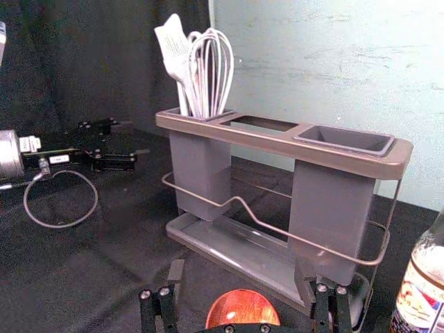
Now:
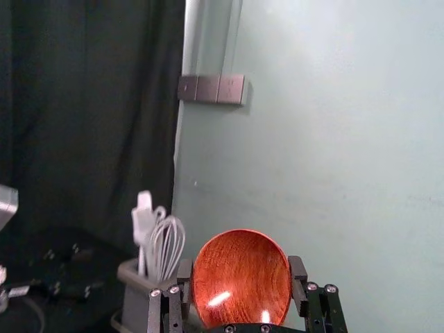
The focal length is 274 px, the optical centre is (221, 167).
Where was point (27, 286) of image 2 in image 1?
[67, 155]
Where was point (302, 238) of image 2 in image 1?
[380, 99]
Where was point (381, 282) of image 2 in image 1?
out of view
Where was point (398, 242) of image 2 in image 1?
out of view
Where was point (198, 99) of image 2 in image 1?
out of view
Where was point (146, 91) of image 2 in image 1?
out of view
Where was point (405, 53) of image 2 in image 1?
out of view
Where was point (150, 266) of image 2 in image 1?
[195, 108]
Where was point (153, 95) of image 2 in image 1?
out of view
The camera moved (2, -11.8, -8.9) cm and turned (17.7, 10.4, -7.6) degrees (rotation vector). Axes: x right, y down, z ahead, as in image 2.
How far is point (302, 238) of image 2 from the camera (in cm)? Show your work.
Same point in image 1: (380, 99)
Lens distortion: small
Corrected for the turn = (380, 99) rotated by (-17.7, -10.4, 7.6) degrees = (319, 203)
Disparity in y = 203 - 238 = -35 px
Pixels from centre = 203 - 167 = 36 px
Depth = (focal length × move down - pixels from centre × move ahead) / disparity = (274 × (-11.8) - 36 × (-8.9)) / (-35) = (-3233.2 - (-320.4)) / (-35) = -2912.8 / (-35) = 83.2 cm
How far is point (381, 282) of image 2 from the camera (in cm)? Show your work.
Same point in image 1: out of view, so can't triangulate
Depth by eye ≈ 71.8 cm
